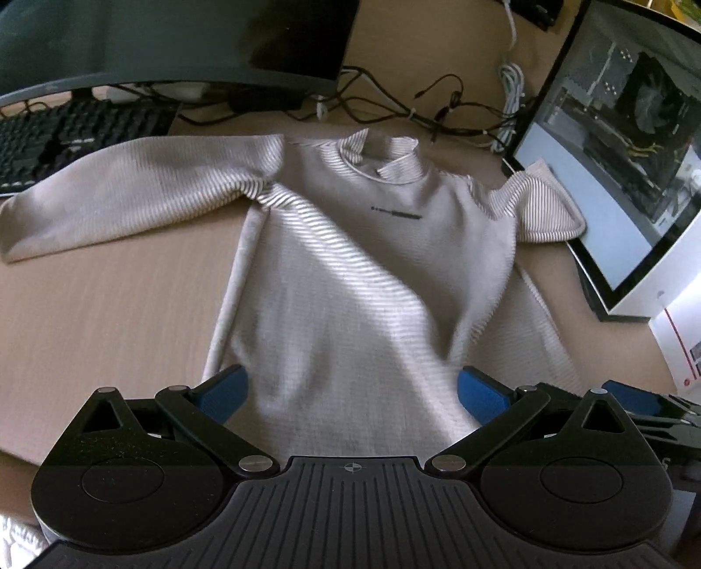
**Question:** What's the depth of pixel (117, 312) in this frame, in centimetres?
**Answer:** 18.2

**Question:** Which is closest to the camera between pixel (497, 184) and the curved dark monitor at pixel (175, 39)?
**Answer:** curved dark monitor at pixel (175, 39)

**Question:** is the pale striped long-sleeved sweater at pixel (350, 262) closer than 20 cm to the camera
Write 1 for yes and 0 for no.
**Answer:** 0

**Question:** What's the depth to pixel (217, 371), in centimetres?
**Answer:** 17.5

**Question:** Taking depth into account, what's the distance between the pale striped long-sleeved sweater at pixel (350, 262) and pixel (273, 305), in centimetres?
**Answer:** 6.5

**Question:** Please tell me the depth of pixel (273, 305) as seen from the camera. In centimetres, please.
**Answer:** 21.9

